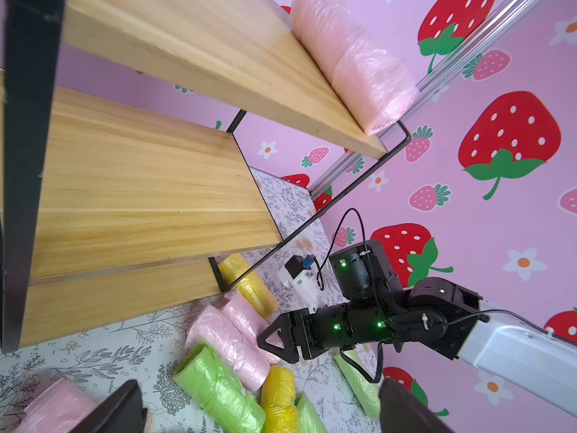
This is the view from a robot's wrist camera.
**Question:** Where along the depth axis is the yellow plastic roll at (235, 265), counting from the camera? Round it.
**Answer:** In this image, the depth of the yellow plastic roll at (235, 265) is roughly 48 cm.

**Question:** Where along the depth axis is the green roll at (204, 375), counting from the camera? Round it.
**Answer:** In this image, the depth of the green roll at (204, 375) is roughly 34 cm.

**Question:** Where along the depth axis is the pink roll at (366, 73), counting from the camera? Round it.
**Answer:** In this image, the depth of the pink roll at (366, 73) is roughly 22 cm.

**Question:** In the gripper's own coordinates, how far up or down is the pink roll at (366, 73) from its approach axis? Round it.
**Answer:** The gripper's vertical error to the pink roll at (366, 73), expressed in its own frame, is 11 cm up.

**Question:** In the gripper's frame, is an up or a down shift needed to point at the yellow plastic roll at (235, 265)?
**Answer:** In the end effector's frame, pointing straight at the yellow plastic roll at (235, 265) requires the gripper to move down.

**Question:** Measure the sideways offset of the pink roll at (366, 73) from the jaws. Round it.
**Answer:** The lateral shift required before the jaws line up with the pink roll at (366, 73) is 9 cm to the right.

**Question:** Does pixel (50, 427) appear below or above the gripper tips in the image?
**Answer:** Pixel (50, 427) appears below the gripper tips in the image.

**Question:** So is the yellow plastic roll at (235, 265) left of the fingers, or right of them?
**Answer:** With respect to the fingers, the yellow plastic roll at (235, 265) is located on the left.

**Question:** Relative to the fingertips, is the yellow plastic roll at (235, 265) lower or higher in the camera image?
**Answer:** The yellow plastic roll at (235, 265) is higher in the camera image.

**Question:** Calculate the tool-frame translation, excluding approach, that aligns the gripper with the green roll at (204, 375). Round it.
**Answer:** The alignment correction needed for the green roll at (204, 375) in the gripper's frame is 8 cm to the left and 21 cm down.

